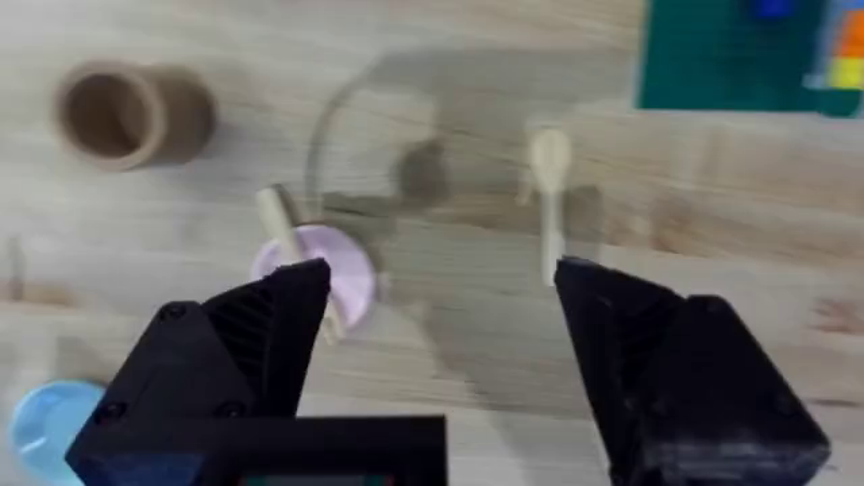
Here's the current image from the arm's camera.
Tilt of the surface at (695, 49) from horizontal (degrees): 2
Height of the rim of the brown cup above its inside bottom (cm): 4.5
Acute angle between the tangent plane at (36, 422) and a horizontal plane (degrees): 27
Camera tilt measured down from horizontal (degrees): 77
